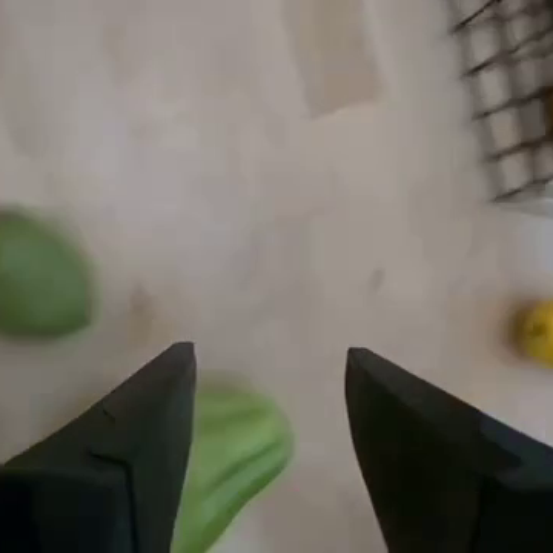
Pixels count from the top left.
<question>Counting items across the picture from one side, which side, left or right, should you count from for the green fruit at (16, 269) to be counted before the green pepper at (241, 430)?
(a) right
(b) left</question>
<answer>b</answer>
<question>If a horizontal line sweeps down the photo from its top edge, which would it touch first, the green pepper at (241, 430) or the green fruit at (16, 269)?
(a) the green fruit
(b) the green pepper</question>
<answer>a</answer>
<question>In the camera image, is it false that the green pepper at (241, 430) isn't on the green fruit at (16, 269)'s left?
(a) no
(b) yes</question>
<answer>a</answer>
